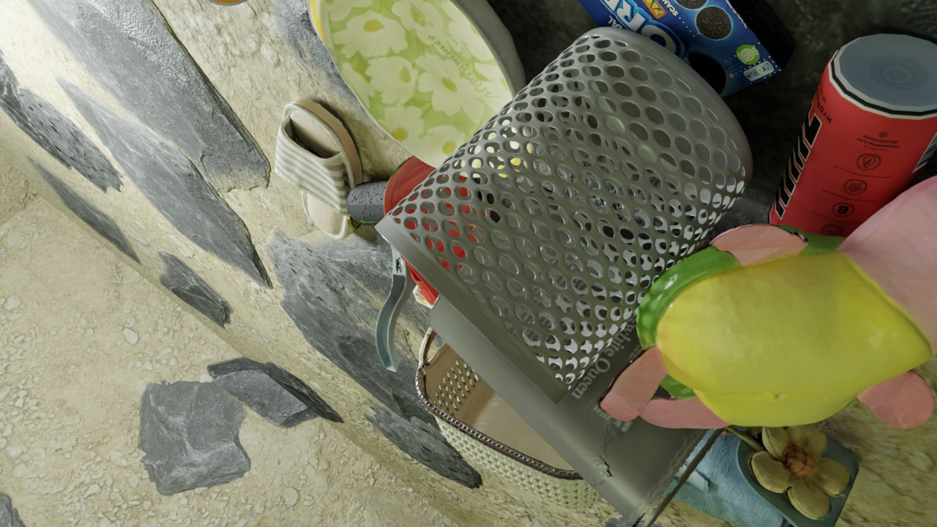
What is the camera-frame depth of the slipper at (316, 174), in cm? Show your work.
Edge pixels: (279, 127), (354, 228)
Physical size across the line of sight: about 16.2 cm
Size in pixels = sqrt((354 - 279)^2 + (228 - 127)^2) = 126 px
Focal length: about 670 px
Depth = focal length * physical size / size in pixels = 670 * 16.2 / 126 = 86.1 cm
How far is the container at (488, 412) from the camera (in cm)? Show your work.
Edge pixels: (421, 342), (589, 507)
Physical size across the line of sight: about 26.0 cm
Size in pixels = sqrt((589 - 421)^2 + (507 - 342)^2) = 235 px
Depth = focal length * physical size / size in pixels = 670 * 26.0 / 235 = 74.1 cm
